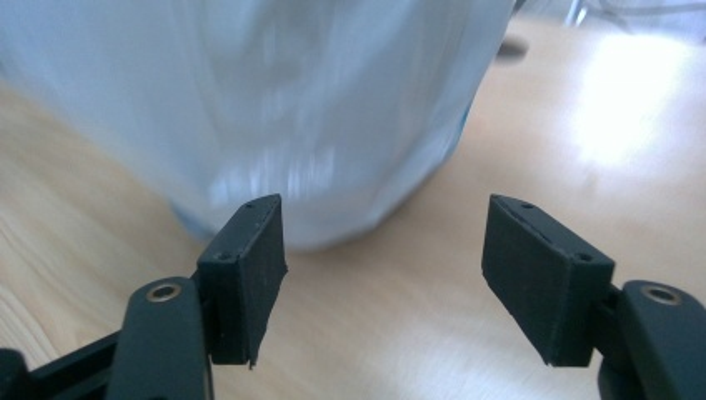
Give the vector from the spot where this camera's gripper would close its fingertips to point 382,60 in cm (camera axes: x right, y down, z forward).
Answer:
(0.2, -5.8, 1.7)

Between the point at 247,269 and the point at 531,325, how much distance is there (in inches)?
2.36

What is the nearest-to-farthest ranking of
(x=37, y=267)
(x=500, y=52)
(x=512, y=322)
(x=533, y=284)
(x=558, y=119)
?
1. (x=533, y=284)
2. (x=512, y=322)
3. (x=37, y=267)
4. (x=558, y=119)
5. (x=500, y=52)

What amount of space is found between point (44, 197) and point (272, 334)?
0.24 metres

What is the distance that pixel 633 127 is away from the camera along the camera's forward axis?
0.28m

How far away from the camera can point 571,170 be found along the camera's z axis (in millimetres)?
255

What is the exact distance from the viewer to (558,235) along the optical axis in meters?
0.07

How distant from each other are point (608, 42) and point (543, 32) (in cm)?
6.2

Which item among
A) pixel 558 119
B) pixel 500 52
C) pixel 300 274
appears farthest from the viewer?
pixel 500 52

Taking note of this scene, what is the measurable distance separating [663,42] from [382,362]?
1.346 ft

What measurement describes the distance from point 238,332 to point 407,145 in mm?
121

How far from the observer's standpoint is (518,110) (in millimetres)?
305

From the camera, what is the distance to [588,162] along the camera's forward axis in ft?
0.85

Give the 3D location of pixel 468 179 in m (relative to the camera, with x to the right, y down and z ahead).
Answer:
(0.084, -0.016, 0.260)

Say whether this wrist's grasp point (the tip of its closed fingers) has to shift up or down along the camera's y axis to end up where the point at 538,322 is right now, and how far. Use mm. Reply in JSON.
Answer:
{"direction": "down", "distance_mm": 17}

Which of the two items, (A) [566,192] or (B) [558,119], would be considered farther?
(B) [558,119]

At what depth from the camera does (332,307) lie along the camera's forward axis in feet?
0.68

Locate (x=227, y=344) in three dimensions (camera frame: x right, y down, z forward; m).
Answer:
(-0.024, 0.028, 0.070)

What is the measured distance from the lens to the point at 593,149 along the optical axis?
266 mm

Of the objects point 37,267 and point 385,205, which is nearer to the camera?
point 385,205

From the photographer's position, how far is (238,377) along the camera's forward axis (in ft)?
0.61

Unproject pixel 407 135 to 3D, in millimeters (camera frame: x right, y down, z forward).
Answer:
(25, -29, 162)

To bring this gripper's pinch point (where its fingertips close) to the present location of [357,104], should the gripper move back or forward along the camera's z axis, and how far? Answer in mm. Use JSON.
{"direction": "forward", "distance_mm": 25}

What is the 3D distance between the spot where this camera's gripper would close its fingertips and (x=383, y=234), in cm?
12.5

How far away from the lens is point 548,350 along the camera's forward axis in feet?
0.23

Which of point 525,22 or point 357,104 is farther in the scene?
point 525,22

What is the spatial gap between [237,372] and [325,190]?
0.360ft
